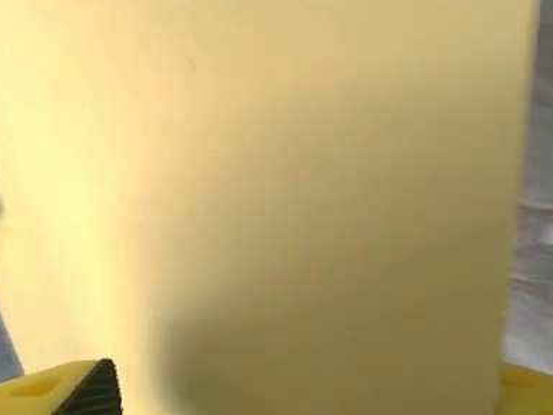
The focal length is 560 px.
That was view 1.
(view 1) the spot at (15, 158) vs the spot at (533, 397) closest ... the spot at (533, 397)
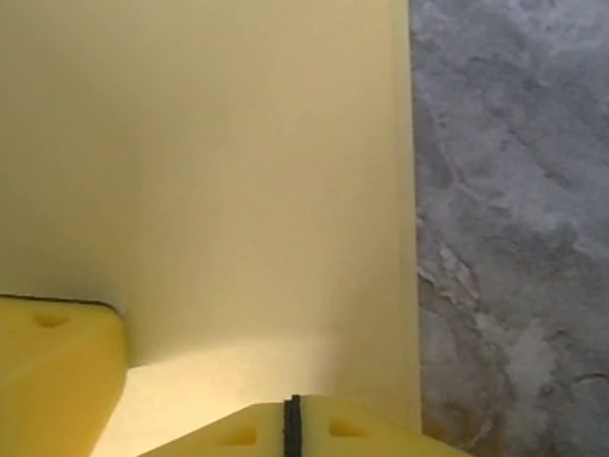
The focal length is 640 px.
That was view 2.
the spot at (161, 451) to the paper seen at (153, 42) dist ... 6 centimeters
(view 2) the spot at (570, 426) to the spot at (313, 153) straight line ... 5 centimeters
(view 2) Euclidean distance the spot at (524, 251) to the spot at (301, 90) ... 4 centimeters
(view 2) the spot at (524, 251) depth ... 8 centimeters
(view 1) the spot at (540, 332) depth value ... 30 centimeters
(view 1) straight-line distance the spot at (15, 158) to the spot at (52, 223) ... 2 centimeters
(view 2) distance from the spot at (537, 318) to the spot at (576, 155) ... 2 centimeters
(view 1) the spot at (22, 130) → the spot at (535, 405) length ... 13 centimeters
